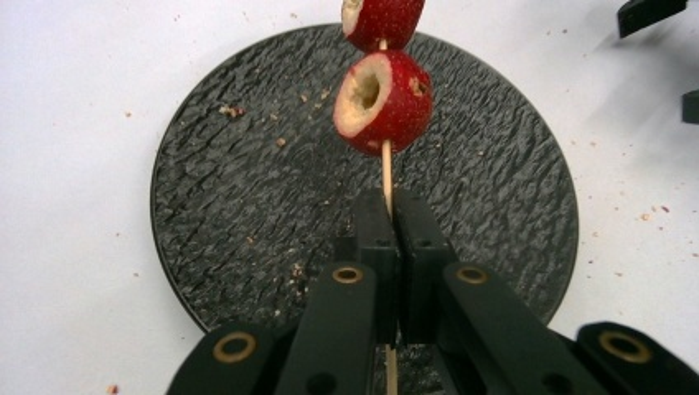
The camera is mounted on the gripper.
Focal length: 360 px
Seen from the camera, the plate at <248, 190> lies at a depth of 17.8 cm.
From the surface at <394, 78> to the plate at <248, 190> it is 10.9 cm.
The depth at the surface at <394, 78> is 9.3 cm.
By my estimate, the surface at <53, 60> is 22.0 cm from the camera.
Of the surface at <228, 255> and the surface at <469, 204>, the shallower in depth is the surface at <228, 255>.
The real-world distance between the surface at <228, 255> and the surface at <53, 60> is approximately 18.1 cm.
In camera coordinates, the surface at <623, 129> has a depth of 23.8 cm.
